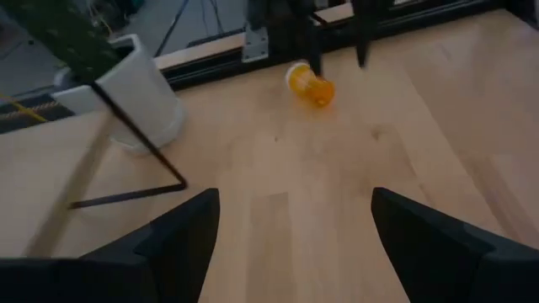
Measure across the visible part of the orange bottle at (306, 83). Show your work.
True span ≈ 7.9 cm
Edge pixels: (288, 69), (330, 101)
Apparent span = √((330 - 288)² + (101 - 69)²) = 53 px
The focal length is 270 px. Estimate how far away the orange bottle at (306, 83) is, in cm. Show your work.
Distance = focal length × true span / apparent span = 270 × 7.9 / 53 = 40.2 cm
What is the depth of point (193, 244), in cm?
8.0
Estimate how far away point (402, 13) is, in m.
0.495
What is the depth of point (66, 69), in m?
0.400
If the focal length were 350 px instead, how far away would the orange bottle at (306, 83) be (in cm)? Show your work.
Distance = focal length × true span / apparent span = 350 × 7.9 / 53 = 52.2 cm
